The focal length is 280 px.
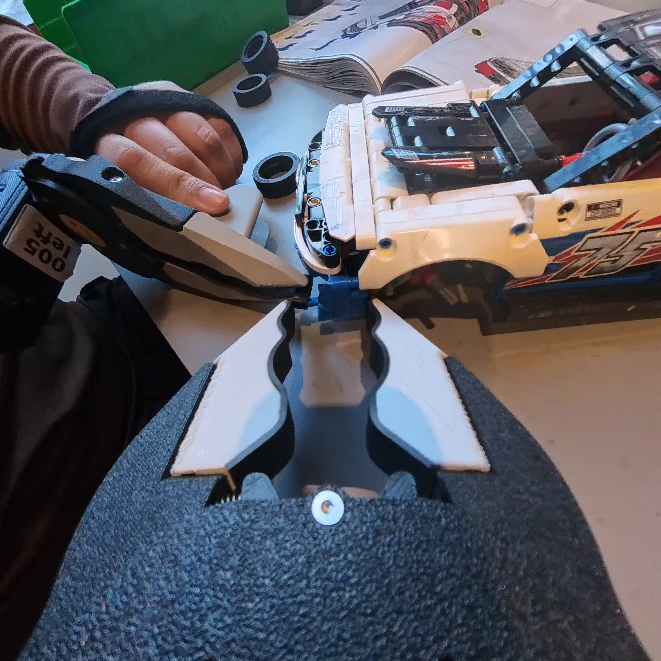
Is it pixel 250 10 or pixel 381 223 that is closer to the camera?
pixel 381 223

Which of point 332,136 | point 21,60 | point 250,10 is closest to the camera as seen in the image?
point 332,136

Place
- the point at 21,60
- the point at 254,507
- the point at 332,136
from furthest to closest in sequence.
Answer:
the point at 21,60
the point at 332,136
the point at 254,507

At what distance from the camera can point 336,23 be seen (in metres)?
0.358

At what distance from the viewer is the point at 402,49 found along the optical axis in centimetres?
26.4

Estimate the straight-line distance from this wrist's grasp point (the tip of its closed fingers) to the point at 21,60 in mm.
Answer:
261

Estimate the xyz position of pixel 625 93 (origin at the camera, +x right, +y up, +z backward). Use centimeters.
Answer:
(10.6, 8.6, -10.0)

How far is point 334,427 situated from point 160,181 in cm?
15.6

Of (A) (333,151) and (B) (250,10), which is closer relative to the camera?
(A) (333,151)

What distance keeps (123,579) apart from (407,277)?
0.134 metres

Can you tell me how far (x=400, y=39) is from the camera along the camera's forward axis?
0.264 meters

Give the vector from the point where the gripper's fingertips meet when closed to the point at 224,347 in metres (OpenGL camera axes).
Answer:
(-0.068, -0.025, -0.027)

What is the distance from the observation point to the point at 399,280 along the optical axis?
0.136 m

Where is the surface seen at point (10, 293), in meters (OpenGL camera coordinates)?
(-0.170, 0.019, -0.147)

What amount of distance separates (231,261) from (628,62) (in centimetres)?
18.0

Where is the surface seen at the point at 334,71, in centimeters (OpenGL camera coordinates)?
(0.4, 26.9, -28.9)

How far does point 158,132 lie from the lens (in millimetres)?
153

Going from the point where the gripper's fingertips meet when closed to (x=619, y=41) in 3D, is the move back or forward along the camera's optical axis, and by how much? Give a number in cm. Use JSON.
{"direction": "back", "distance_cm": 4.2}

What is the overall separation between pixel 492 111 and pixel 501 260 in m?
0.078

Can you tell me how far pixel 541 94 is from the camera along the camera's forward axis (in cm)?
14.3

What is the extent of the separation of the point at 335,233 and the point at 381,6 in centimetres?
44.1

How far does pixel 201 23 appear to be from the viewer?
35.3 centimetres

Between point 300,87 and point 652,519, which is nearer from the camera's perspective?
point 652,519

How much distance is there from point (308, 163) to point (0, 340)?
0.186m

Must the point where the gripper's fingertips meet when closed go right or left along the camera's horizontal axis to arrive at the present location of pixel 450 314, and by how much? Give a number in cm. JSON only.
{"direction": "right", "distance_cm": 6.9}

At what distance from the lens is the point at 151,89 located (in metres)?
0.166

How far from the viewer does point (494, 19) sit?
10.61 inches
